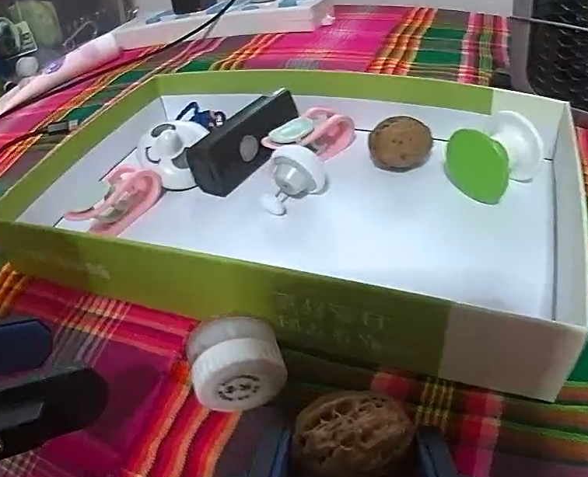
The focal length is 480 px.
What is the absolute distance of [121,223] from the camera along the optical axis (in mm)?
215

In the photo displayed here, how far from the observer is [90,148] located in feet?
0.809

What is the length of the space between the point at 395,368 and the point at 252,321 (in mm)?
45

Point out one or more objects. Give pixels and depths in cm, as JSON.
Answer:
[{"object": "small white ribbed cap", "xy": [236, 367], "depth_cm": 12.2}, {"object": "green box", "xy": [351, 308], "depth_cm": 12.8}, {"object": "walnut", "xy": [353, 444], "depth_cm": 9.9}]

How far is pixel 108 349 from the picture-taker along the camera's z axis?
165 mm

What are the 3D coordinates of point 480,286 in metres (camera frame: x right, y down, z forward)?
(0.066, 0.016, 0.161)

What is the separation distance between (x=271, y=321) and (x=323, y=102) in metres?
0.145

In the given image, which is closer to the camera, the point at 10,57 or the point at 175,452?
the point at 175,452

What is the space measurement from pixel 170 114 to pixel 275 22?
19.8 cm

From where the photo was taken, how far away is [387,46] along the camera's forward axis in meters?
0.378

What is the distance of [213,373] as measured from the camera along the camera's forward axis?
0.402 feet

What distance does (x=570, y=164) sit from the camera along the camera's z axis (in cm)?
16.7

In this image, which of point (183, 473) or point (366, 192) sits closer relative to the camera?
point (183, 473)

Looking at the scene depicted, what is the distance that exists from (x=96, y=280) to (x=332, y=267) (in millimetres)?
93

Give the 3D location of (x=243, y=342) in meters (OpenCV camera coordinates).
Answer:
(-0.014, 0.027, 0.126)

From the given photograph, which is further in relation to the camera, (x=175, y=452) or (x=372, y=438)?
(x=175, y=452)

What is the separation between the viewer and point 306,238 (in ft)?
0.636

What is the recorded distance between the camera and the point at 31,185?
212 mm
